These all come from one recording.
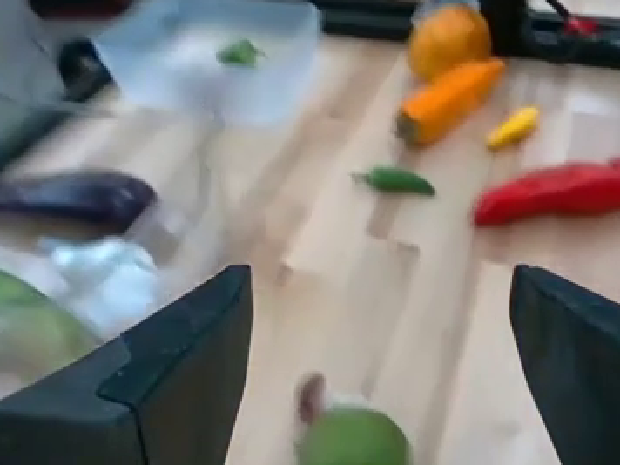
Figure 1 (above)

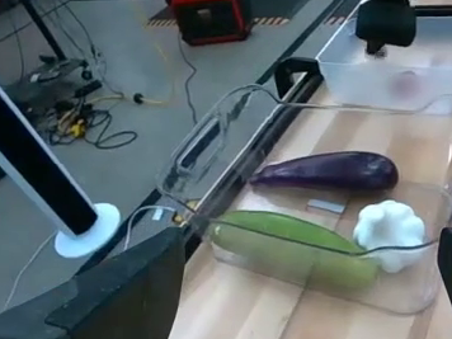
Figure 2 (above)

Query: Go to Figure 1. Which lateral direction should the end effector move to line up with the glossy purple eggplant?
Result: Left.
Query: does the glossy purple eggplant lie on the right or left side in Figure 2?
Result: Right.
